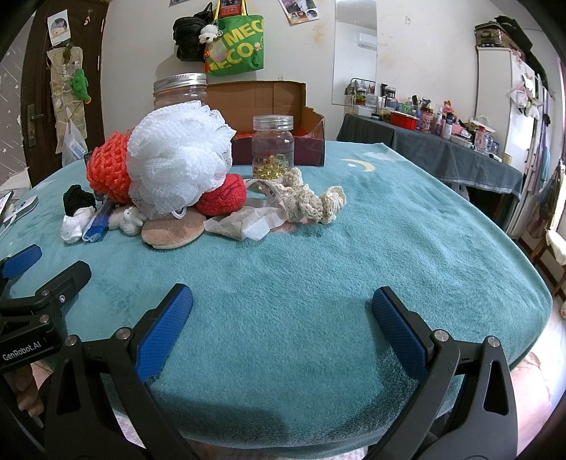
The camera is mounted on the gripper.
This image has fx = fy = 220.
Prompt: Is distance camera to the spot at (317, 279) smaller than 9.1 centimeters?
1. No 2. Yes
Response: 1.

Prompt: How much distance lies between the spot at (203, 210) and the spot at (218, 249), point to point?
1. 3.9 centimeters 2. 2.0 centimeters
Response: 1.

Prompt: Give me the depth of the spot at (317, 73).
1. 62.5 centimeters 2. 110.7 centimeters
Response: 2.

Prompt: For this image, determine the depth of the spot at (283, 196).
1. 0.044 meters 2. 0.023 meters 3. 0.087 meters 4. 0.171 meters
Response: 4.

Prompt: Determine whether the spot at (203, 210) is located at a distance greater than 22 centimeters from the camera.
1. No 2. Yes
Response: 1.

